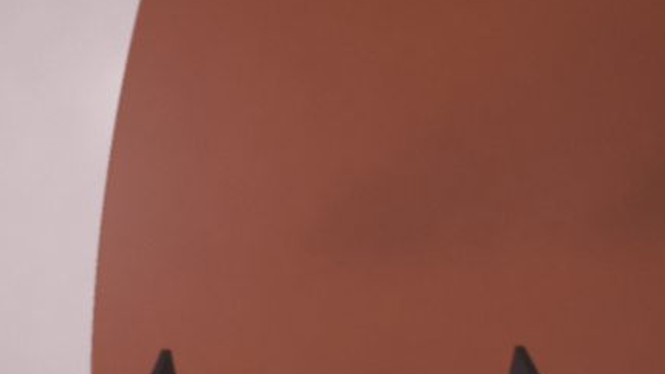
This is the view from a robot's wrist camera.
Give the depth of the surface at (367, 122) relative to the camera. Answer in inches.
Approximately 7.3 inches.
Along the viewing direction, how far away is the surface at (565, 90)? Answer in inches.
Approximately 7.1 inches.
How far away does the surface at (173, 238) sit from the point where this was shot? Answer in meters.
Approximately 0.201 meters.
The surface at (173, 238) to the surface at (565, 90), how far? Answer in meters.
Approximately 0.166 meters.
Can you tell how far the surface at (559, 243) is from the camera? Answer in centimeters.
Approximately 20.3 centimeters.
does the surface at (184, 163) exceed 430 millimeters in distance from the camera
No.
